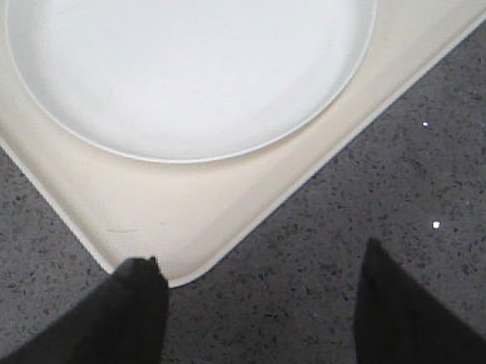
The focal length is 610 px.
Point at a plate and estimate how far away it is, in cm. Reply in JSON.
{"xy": [187, 24], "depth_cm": 32.2}
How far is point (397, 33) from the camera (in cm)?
31.6
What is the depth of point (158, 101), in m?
0.304
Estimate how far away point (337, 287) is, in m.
0.269
